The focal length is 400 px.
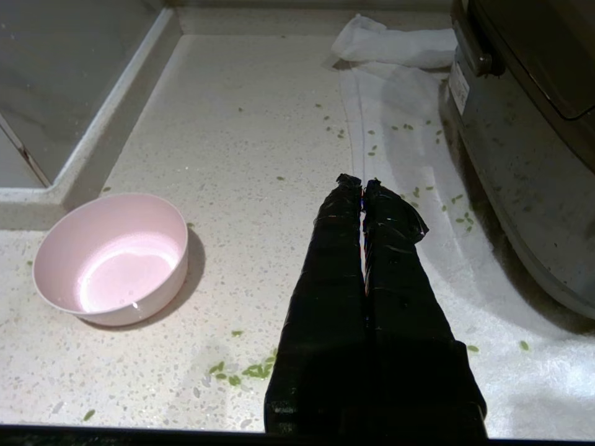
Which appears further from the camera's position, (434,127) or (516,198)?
(434,127)

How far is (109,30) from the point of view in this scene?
0.43 m

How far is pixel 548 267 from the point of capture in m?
0.27

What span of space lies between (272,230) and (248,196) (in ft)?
0.15

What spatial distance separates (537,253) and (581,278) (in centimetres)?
3.4

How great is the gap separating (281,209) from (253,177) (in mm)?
49

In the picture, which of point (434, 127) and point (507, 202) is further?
point (434, 127)

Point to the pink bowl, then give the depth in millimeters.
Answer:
(113, 257), 355 millimeters

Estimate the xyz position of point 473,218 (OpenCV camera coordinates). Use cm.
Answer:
(16.5, -0.3, 36.6)

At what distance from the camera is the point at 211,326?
0.33m

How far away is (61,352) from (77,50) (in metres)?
0.26

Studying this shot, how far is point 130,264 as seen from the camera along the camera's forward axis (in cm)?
35.7

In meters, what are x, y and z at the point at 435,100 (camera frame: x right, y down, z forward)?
(0.165, -0.144, 0.469)

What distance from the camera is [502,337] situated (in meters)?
0.30

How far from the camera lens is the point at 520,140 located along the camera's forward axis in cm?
28.1

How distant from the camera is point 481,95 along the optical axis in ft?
1.09

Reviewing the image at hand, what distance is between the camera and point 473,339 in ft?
0.98
